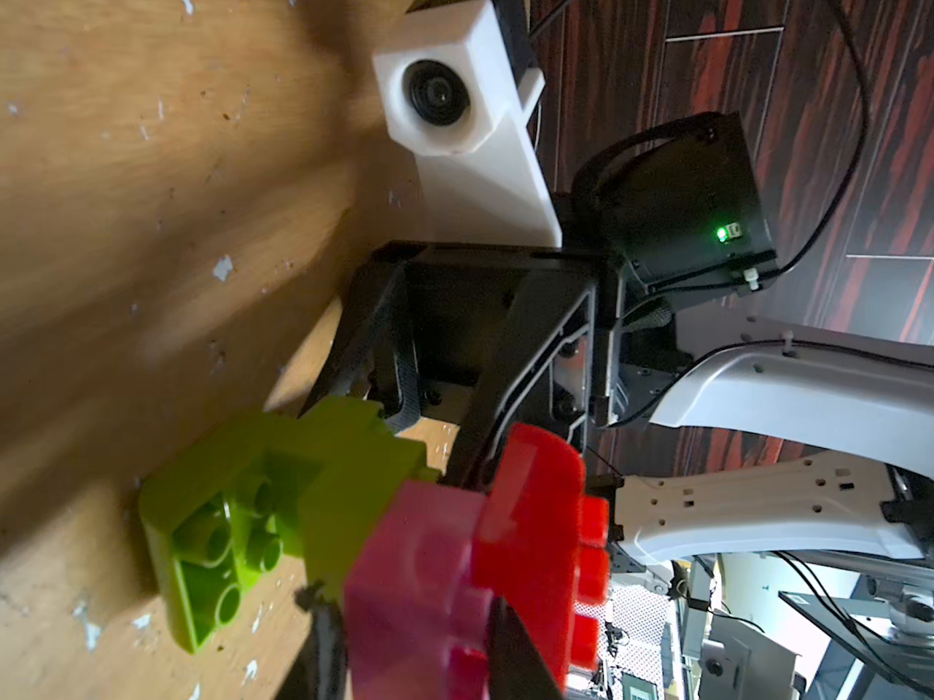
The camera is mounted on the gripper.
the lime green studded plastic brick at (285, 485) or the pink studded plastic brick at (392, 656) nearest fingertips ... the pink studded plastic brick
